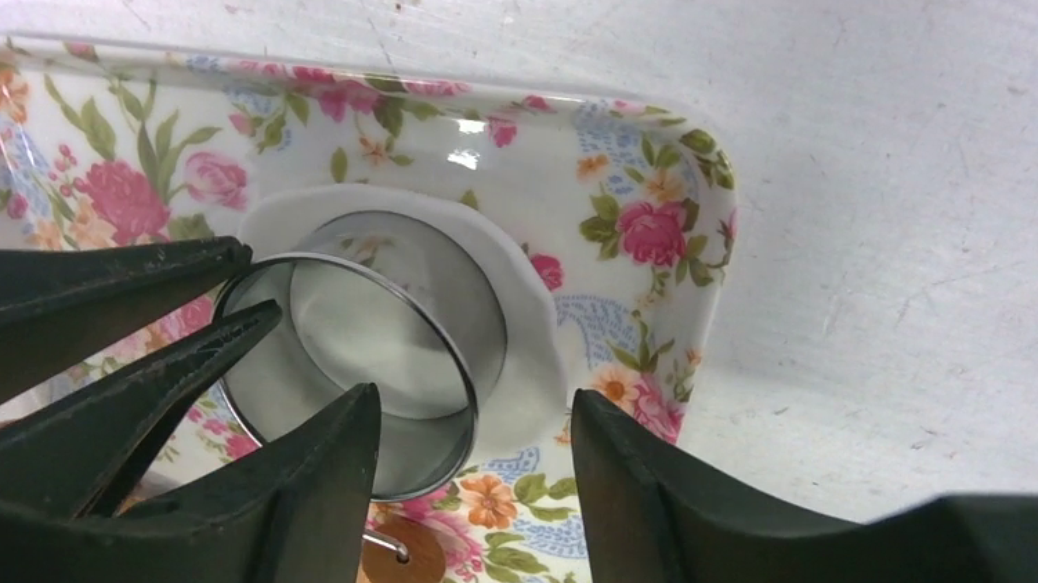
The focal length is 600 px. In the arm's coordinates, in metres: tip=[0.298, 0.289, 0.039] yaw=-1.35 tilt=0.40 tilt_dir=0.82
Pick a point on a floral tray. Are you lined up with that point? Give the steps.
Floral tray: at (101, 145)
Going straight down, the gripper lands at: (483, 374)
Error right in the image ~ -0.114 m
Error up in the image ~ 0.049 m
Image right, in the arm's axes = (cos(yaw), sin(yaw)) = (cos(-1.35), sin(-1.35)) = (0.219, -0.976)
Image up, in the arm's axes = (-sin(yaw), cos(yaw)) = (0.976, 0.219)
Move = error right * image right + error up * image up = -0.114 * (0.219, -0.976) + 0.049 * (0.976, 0.219) = (0.023, 0.122) m
Target = tip + move = (0.298, 0.289) + (0.023, 0.122) = (0.321, 0.411) m
Distance to move = sqrt(0.023**2 + 0.122**2) = 0.124 m
Lined up (within 0.02 m)? 0.124 >= 0.02, so no
